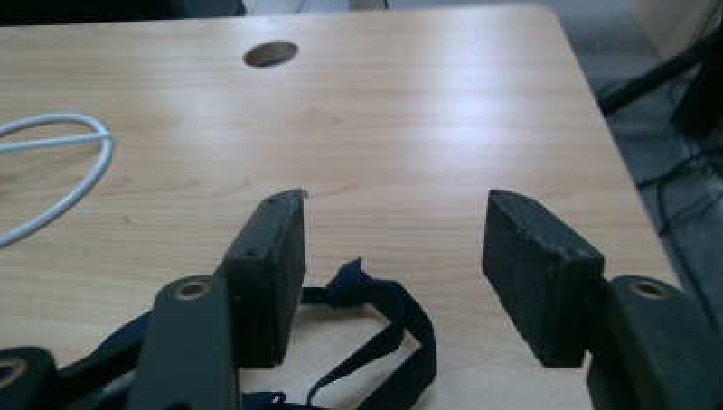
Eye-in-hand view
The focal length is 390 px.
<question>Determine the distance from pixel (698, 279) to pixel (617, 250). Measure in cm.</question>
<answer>Around 96.6 cm.</answer>
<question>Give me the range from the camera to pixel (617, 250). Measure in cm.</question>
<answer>Estimated at 18.3 cm.</answer>
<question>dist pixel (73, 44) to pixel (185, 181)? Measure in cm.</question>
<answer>Just about 29.5 cm.</answer>
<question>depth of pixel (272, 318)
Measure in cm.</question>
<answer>Approximately 7.3 cm.</answer>
